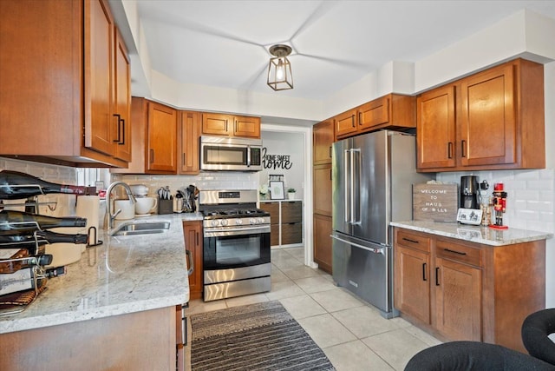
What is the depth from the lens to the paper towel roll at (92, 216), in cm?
159.2
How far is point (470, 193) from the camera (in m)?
2.42
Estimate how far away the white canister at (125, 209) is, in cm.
283.8
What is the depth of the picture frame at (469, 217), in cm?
237.7
